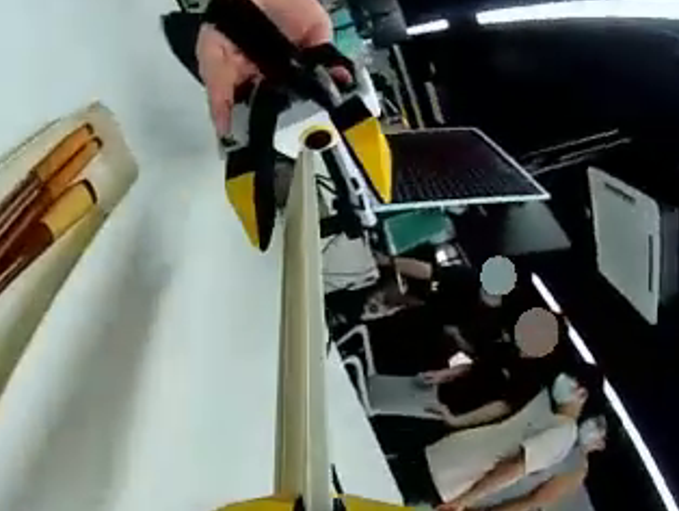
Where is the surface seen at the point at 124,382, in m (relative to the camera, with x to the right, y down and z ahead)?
(-0.107, 0.061, 0.201)

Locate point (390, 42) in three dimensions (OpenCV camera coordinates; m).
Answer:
(0.463, -1.916, 3.753)

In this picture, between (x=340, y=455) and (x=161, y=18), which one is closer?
(x=161, y=18)

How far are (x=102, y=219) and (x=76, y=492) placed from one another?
132 mm

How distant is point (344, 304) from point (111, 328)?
7.376 ft

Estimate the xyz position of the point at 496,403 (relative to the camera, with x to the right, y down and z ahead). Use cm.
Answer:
(72.7, 67.1, 192.7)

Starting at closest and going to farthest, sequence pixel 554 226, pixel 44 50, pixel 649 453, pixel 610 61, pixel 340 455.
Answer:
1. pixel 44 50
2. pixel 340 455
3. pixel 554 226
4. pixel 610 61
5. pixel 649 453

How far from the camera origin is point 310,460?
0.113 m

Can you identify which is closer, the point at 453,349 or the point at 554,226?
the point at 554,226

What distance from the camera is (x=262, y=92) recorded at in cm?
29.0

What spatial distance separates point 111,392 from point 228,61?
221mm

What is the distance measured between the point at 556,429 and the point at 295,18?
1761 millimetres

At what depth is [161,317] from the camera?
0.846 ft

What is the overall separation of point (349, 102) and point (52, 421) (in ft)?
0.787

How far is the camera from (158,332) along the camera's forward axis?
249mm

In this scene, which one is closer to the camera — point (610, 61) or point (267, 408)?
point (267, 408)

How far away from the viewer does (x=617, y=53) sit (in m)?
2.398

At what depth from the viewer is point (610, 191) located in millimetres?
2748

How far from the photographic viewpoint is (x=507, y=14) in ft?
11.474

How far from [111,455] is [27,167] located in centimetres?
13.5

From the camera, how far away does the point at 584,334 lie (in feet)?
12.610

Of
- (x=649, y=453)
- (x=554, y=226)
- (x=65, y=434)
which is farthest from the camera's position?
(x=649, y=453)

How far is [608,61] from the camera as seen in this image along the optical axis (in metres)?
2.526
